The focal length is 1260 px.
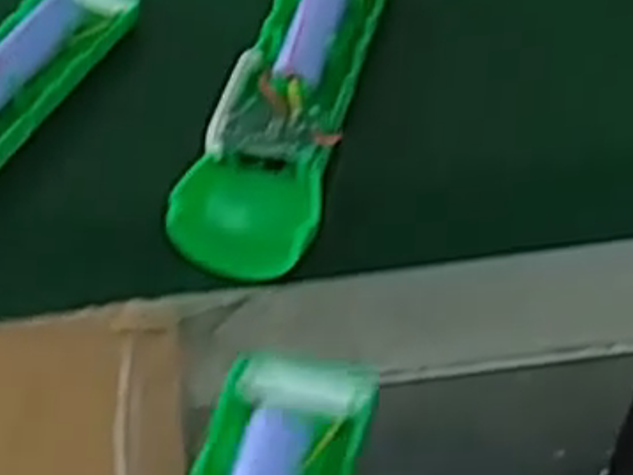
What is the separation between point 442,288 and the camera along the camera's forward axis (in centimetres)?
41.8

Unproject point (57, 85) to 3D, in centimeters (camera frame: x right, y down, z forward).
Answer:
(-9.7, -5.7, 46.5)

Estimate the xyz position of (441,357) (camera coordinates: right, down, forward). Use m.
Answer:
(0.040, 0.039, 0.409)

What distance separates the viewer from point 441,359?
40.9 centimetres

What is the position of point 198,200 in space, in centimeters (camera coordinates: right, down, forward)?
(-4.1, -1.3, 43.2)

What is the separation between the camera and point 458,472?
39.5 cm

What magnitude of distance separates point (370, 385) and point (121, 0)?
0.208 meters

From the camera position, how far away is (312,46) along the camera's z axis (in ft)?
1.487

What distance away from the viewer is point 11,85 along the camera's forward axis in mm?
457

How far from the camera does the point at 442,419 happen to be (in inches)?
15.84

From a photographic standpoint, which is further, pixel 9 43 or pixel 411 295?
pixel 9 43

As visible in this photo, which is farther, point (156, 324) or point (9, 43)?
point (9, 43)

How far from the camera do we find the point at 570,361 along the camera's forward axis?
1.327 feet

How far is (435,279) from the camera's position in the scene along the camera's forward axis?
1.376 feet

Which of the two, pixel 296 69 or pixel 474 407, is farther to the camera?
pixel 296 69

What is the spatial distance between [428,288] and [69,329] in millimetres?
121

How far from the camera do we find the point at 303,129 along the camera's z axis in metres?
0.441

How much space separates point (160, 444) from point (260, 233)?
81mm

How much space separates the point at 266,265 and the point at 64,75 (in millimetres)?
113

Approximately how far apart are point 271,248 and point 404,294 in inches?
1.87

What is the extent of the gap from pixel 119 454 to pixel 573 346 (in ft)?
0.485
